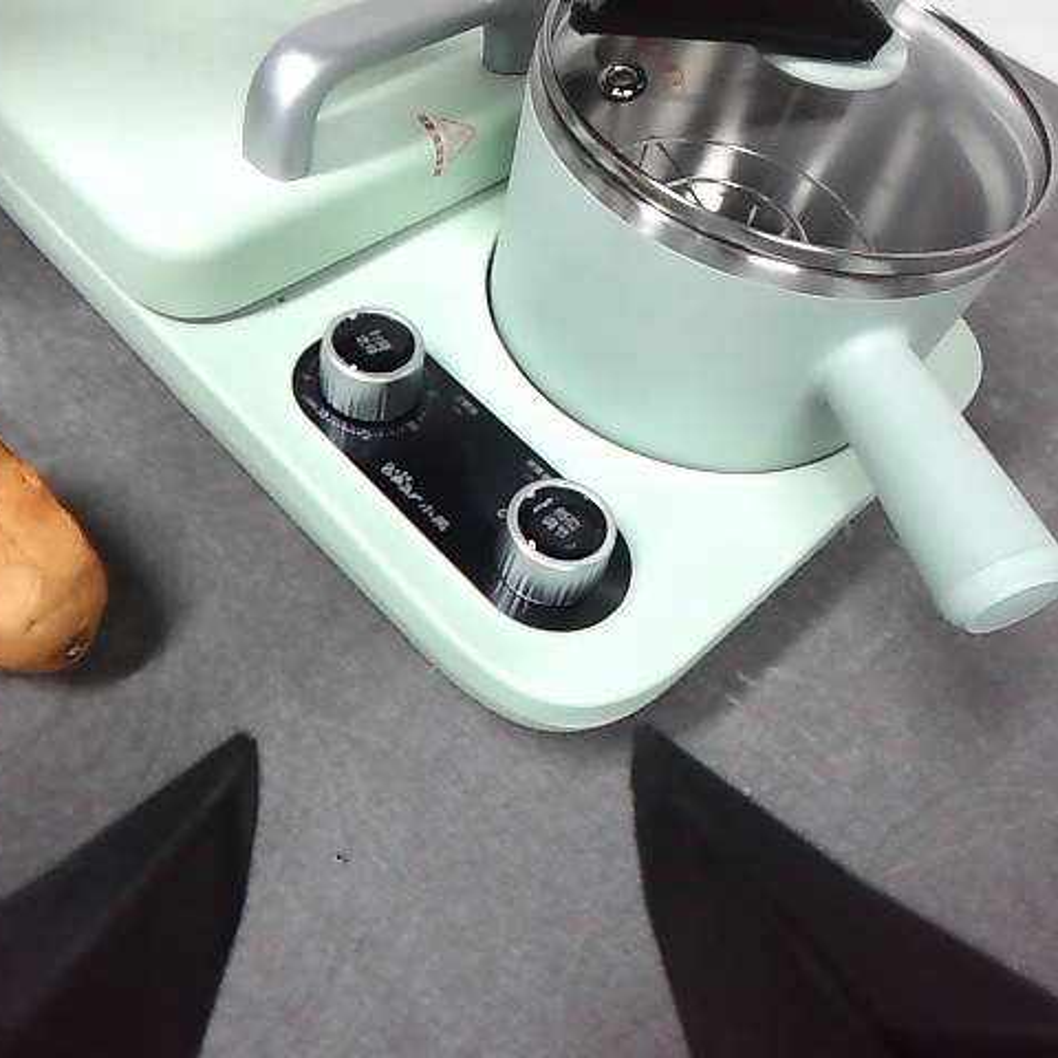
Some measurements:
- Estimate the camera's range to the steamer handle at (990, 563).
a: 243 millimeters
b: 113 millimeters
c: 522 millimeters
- a
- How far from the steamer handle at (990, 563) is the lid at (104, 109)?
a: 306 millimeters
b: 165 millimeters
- a
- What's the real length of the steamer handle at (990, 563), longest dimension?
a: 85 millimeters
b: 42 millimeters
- a
